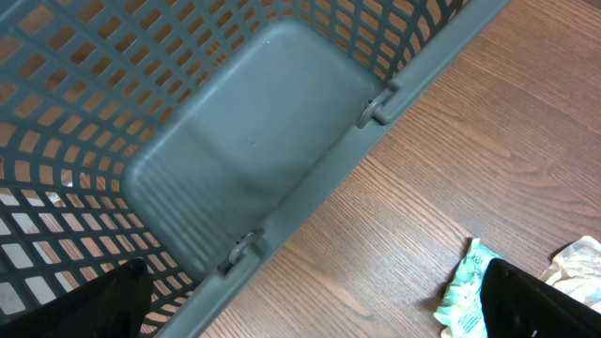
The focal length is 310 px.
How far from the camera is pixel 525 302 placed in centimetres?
7.2

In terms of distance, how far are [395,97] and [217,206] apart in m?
0.326

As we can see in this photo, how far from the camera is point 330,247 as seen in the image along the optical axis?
41.0 centimetres

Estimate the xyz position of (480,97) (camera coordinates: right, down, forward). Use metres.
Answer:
(0.252, -0.103, 0.428)

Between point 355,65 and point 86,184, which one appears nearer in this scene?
point 86,184

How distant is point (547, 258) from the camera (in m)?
0.374

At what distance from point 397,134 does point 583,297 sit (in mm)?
290

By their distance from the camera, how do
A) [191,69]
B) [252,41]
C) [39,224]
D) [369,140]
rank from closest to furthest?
[369,140]
[39,224]
[191,69]
[252,41]

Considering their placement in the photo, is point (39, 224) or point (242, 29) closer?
point (39, 224)

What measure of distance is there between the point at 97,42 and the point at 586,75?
60.7 cm

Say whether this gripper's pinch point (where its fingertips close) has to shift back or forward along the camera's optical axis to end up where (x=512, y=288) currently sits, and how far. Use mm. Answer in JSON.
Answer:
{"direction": "back", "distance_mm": 19}

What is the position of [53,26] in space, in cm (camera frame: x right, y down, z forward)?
(-21.8, -12.5, 26.4)

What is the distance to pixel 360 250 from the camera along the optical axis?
40.5 centimetres

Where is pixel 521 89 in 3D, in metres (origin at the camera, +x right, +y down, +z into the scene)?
(0.308, -0.113, 0.424)

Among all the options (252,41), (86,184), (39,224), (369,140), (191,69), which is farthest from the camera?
(252,41)

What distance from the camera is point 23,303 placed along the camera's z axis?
8.15 inches

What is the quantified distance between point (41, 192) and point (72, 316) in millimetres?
327

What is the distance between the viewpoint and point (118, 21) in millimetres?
311

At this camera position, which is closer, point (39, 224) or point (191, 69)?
point (39, 224)

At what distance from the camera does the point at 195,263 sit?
401 mm

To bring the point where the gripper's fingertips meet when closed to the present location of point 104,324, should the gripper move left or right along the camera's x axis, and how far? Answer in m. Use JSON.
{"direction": "left", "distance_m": 0.046}

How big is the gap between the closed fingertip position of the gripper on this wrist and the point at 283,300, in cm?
33.9

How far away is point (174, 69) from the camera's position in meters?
0.388

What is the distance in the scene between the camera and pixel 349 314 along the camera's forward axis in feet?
1.279

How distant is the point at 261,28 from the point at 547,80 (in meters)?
0.413

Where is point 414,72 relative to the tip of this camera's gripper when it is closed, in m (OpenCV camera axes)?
(0.056, -0.082, 0.054)

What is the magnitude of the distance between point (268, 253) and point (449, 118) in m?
0.375
